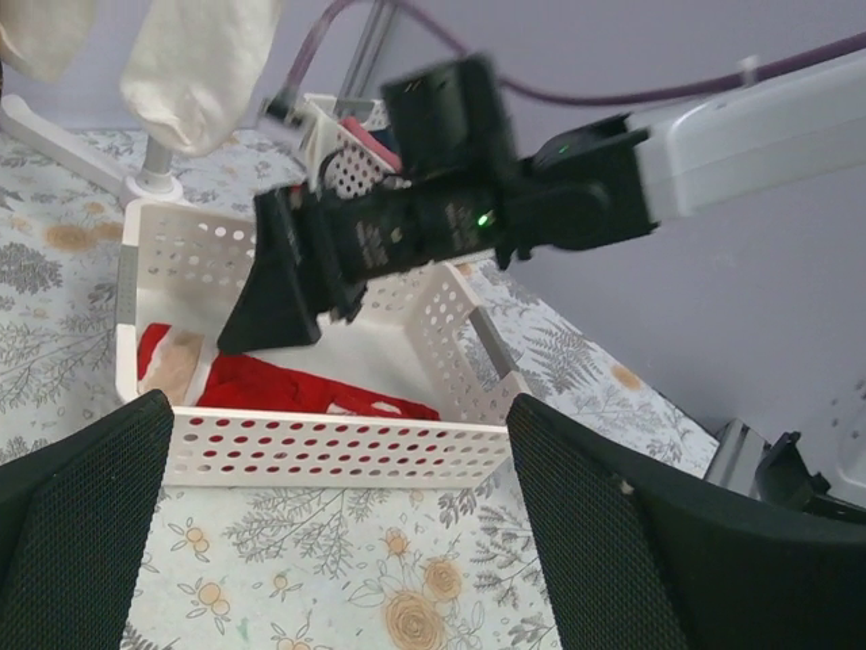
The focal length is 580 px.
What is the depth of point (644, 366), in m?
0.790
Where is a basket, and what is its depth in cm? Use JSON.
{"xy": [393, 352], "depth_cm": 55.9}
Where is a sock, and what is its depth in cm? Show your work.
Pixel: (198, 57)
Edge pixels: (137, 40), (253, 85)
Size in pixels = √((253 - 137)² + (85 - 40)²) = 124 px
Real size ≈ 9.3 cm
Depth = focal length · real size / size in pixels = 580 · 9.3 / 124 = 43.5 cm
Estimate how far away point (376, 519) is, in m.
0.409
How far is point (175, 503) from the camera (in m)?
0.360
